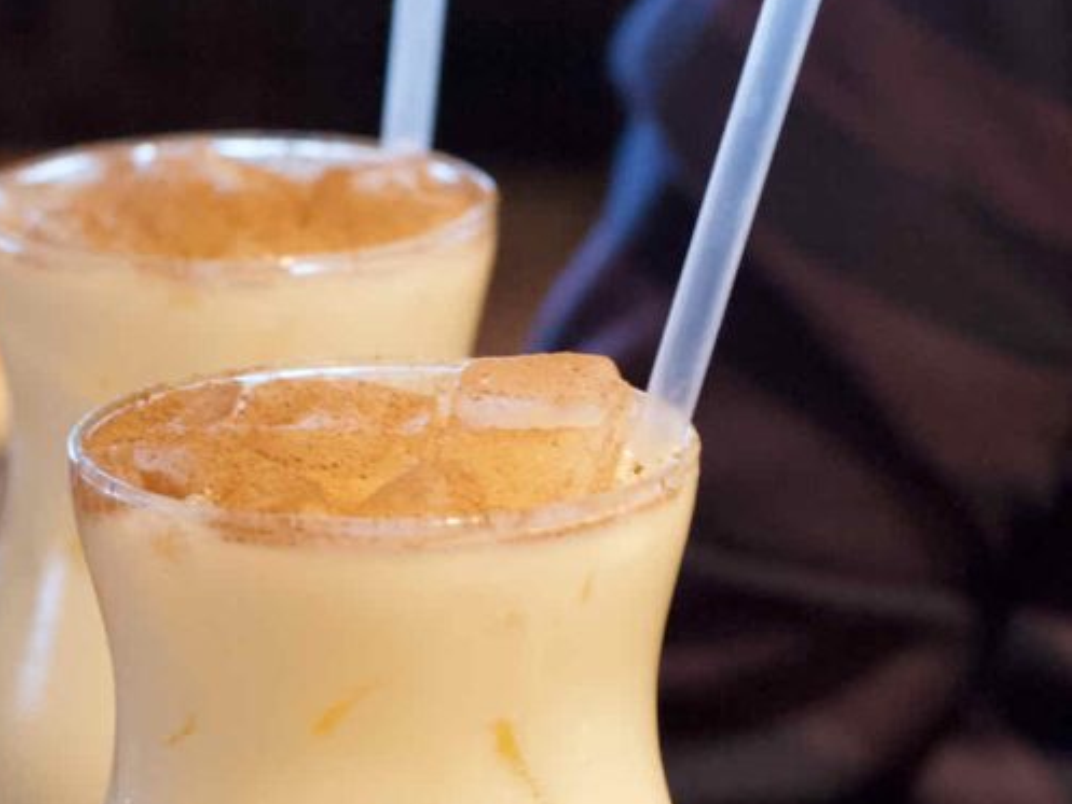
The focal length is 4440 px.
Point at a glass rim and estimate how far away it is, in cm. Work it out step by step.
Position in the image: (367, 524)
Endpoints: (72, 464), (678, 490)
Apparent size = √((678 - 72)² + (490 - 464)²) = 607 px
Real size ≈ 7.1 cm
Distance from the camera = focal length × real size / apparent size = 4440 × 7.1 / 607 = 51.9 cm
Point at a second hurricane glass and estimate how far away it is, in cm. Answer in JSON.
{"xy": [42, 708], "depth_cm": 64.9}
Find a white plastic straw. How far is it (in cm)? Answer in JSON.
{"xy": [764, 91], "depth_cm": 55.4}
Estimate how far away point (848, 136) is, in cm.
86.1
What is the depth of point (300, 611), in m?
0.517
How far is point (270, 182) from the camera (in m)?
0.662
